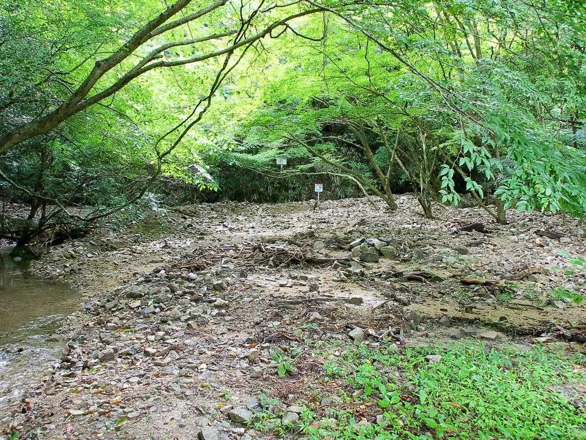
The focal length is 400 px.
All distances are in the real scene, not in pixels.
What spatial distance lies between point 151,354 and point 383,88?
649 cm

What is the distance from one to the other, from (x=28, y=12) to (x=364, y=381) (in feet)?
19.8

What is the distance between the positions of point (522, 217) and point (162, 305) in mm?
8242

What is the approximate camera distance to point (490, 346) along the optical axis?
3.51 meters

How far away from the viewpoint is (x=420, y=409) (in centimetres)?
260

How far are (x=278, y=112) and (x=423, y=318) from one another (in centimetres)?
637

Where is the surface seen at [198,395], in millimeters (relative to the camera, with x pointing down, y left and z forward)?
(1271, 683, 2898)

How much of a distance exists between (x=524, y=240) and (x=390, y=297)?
162 inches

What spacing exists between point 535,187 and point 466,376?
4.80ft

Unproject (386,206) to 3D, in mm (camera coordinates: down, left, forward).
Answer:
(-408, -2916, 12453)

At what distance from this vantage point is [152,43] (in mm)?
9070

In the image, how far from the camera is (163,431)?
250 centimetres

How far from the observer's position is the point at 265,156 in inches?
587

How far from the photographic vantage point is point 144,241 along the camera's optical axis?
1010 centimetres

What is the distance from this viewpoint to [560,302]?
452 centimetres

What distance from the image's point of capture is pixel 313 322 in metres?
4.11

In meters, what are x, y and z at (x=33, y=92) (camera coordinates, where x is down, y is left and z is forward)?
(-1.72, 3.50, 5.41)

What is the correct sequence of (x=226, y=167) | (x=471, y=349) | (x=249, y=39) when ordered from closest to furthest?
(x=471, y=349)
(x=249, y=39)
(x=226, y=167)

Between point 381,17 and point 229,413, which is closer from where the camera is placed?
point 229,413

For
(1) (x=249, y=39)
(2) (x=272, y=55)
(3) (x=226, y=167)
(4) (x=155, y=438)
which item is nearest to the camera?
(4) (x=155, y=438)

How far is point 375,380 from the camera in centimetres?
295

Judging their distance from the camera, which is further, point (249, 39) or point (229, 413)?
point (249, 39)

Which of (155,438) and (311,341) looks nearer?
(155,438)
